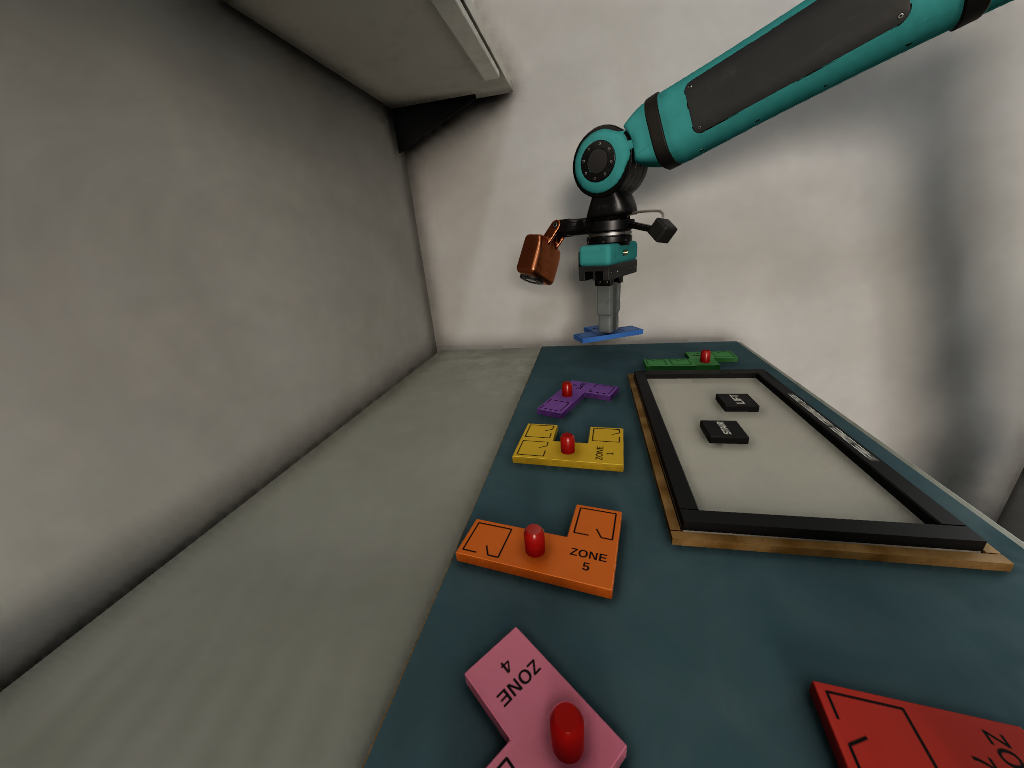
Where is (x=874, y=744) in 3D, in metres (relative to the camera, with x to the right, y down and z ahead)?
(0.146, 0.145, 0.147)

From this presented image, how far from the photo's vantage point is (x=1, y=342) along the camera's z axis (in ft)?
0.740

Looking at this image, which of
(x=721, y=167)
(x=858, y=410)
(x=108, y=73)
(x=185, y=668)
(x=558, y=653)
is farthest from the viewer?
(x=858, y=410)

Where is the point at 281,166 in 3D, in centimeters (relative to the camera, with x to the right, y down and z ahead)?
(-27.1, -25.6, 43.2)

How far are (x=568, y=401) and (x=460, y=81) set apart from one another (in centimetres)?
53.9

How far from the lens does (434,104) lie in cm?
65.6

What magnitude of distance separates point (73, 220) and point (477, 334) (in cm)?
61.9

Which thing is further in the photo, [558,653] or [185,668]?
[185,668]

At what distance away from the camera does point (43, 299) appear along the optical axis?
0.797 feet

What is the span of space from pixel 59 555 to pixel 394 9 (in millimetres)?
572

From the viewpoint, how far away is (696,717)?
167mm

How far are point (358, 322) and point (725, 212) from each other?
2.172ft

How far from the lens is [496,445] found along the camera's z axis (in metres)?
0.429

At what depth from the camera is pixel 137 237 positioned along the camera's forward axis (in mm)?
294

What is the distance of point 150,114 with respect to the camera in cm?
30.3

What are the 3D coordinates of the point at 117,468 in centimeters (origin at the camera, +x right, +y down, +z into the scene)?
(-30.2, 6.5, 28.0)

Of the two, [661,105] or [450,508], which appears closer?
[450,508]

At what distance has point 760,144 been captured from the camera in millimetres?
612

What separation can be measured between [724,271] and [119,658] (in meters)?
0.881

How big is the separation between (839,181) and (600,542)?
747 millimetres

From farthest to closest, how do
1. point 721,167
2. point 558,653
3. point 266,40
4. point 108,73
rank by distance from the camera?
point 721,167 > point 266,40 > point 108,73 > point 558,653

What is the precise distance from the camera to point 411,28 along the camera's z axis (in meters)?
0.434

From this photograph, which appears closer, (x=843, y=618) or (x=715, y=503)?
(x=843, y=618)
